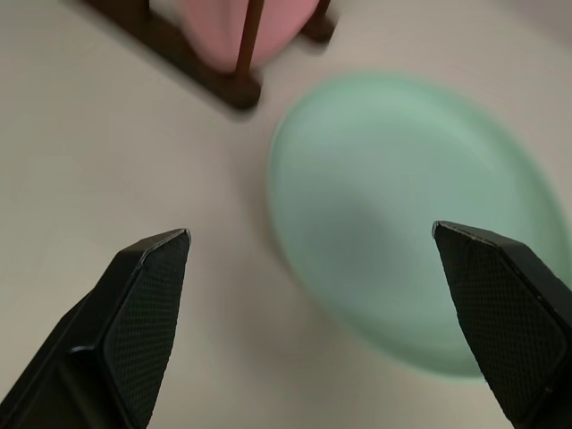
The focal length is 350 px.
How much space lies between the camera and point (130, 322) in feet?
0.210

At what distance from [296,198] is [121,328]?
0.155m

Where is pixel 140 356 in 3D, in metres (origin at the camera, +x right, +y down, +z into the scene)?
(-0.027, 0.028, 0.068)

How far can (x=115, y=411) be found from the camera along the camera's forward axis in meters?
0.062

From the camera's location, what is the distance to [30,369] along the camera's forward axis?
2.15 inches

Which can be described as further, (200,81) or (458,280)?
(200,81)

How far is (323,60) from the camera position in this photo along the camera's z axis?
28.2cm

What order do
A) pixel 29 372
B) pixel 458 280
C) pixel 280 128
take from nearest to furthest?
pixel 29 372, pixel 458 280, pixel 280 128

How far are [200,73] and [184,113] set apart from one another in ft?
0.094

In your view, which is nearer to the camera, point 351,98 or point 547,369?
point 547,369

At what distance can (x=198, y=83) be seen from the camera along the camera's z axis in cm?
24.0

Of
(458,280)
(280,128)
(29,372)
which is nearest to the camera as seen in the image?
(29,372)

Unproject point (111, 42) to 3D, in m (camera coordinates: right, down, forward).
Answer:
(-0.121, -0.121, 0.248)

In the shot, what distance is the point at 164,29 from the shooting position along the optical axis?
24.7cm

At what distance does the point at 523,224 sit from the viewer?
0.232 metres

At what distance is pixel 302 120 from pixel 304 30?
8.9cm

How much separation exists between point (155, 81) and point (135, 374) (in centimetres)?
22.0

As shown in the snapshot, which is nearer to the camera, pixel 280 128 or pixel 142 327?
pixel 142 327

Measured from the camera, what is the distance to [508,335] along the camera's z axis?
70 millimetres

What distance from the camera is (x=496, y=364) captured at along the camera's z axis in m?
0.074

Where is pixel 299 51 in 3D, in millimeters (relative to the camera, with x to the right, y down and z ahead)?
(15, -128, 278)

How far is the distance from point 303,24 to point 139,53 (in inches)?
4.67
